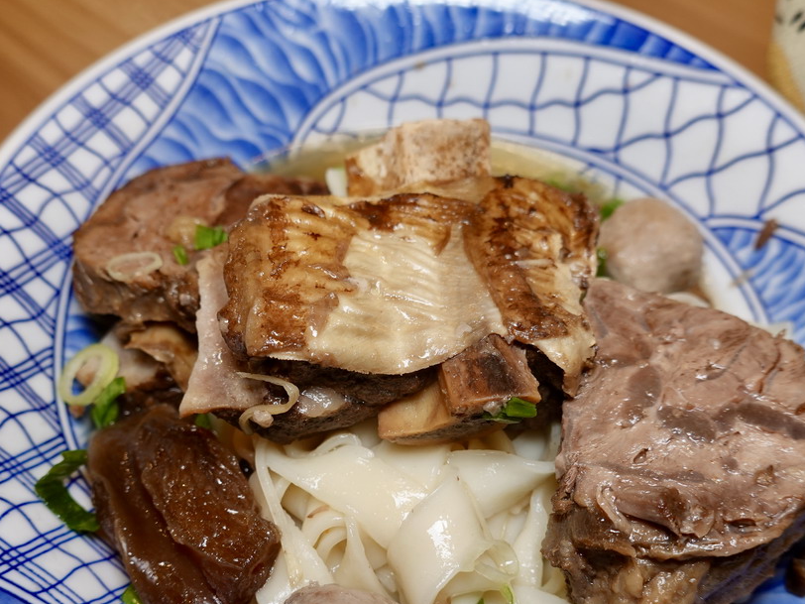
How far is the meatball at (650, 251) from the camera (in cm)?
23.8
